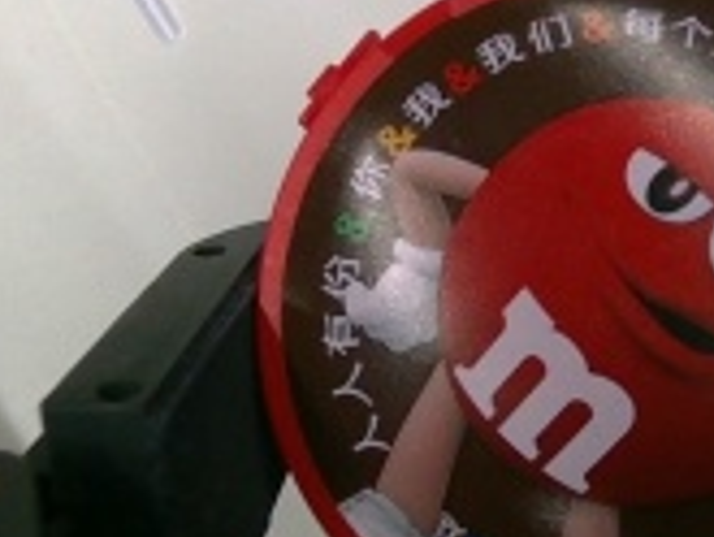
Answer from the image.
distance camera the surface at (127,218)
=> approx. 0.167 m
Is distance camera to the surface at (300,318) smaller than 0.1 m? True or false?
=> true
How distant is the surface at (300,318) from the surface at (231,287)?
=> approx. 0.007 m
From this vantage point, how far off is the surface at (378,417)?
=> approx. 0.082 m
Quick one: depth of the surface at (287,417)?
=> approx. 0.084 m
How far does the surface at (339,413) lie from the point of view of this shot?
=> approx. 0.083 m
Now find how far the surface at (119,357) is from the surface at (127,218).
=> approx. 0.094 m
what depth is the surface at (231,287) at
=> approx. 0.086 m
